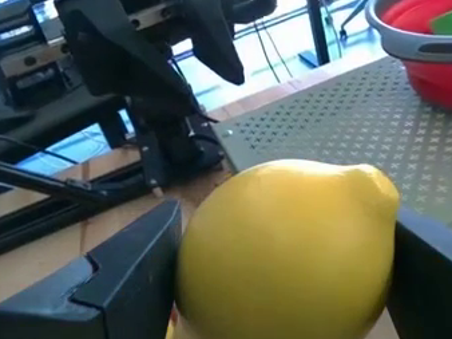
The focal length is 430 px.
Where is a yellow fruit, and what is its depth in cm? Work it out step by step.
Pixel: (289, 241)
Edge pixels: (179, 259), (389, 278)
Size in pixels = sqrt((389 - 179)^2 + (278 - 259)^2) = 211 px
Real size: about 4.0 cm
Depth = focal length * real size / size in pixels = 430 * 4.0 / 211 = 8.2 cm
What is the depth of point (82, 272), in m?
0.067
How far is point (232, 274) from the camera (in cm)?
7.8
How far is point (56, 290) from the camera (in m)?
0.061
